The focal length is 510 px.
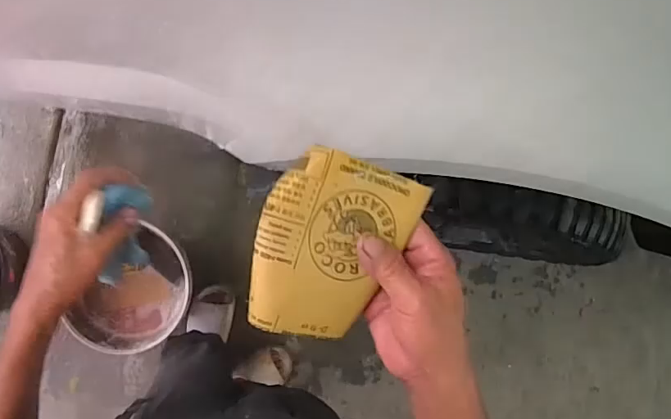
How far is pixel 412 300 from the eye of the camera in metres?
0.344

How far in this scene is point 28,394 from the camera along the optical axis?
349mm

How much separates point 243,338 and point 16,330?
3.698ft

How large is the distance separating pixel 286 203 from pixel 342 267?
0.064 m

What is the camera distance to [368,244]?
35.1 cm

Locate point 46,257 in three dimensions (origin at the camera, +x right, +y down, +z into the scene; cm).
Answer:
(-24.2, 3.5, 37.6)

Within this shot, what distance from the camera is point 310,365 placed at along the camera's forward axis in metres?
1.456

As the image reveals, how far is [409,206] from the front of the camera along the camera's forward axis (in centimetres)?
36.3

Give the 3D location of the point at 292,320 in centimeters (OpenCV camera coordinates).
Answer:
(-3.1, 8.0, 35.9)

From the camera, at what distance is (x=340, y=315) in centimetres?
37.7

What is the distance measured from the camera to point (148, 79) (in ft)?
1.783

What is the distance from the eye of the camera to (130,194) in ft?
1.393

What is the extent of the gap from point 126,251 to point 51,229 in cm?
7.5

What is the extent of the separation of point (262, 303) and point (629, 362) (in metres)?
2.074

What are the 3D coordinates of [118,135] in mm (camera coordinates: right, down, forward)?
(-599, -226, 1333)

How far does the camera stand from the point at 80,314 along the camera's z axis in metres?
1.136
